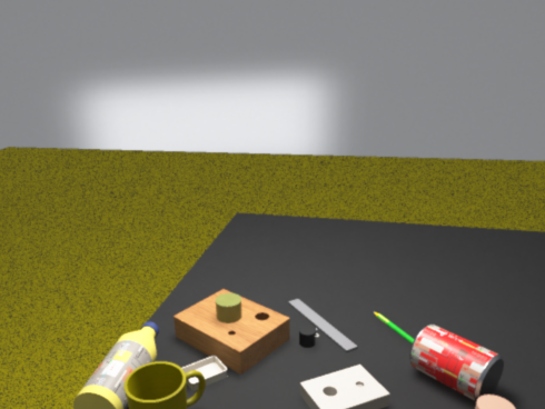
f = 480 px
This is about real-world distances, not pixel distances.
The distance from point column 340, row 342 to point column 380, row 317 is 11.4cm.
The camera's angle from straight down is 71°.
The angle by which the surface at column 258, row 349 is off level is 90°.
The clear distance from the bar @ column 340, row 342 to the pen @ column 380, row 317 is 8.8cm.
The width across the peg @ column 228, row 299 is 4.6cm.
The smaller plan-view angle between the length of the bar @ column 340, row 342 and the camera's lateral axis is 60°.
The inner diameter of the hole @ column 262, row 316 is 2.6cm.
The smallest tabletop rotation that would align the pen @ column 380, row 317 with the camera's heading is 27°.
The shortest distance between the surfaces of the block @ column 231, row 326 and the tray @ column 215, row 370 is 0.6cm.
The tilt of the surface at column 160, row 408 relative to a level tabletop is 87°.
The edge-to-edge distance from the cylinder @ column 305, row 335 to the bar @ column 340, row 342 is 2.7cm.
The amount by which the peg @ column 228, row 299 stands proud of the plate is 3.4cm.
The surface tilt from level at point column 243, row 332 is 0°.
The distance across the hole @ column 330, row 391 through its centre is 2.1cm.
